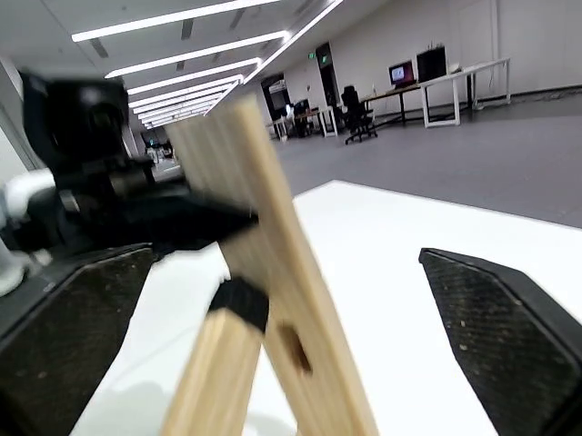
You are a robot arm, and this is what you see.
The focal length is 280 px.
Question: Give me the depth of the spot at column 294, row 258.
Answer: Roughly 10.4 cm from the viewpoint.

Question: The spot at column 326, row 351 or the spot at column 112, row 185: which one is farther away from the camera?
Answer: That would be the spot at column 112, row 185.

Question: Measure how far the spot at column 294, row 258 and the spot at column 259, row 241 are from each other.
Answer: roughly 1.5 cm

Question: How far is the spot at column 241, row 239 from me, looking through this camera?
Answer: It's 11.0 cm away.

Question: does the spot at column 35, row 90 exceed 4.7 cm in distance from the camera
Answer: yes

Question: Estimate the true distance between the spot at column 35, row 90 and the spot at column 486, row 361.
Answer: They're about 18.1 cm apart.

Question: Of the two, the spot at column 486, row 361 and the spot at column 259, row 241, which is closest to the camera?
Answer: It's the spot at column 486, row 361.

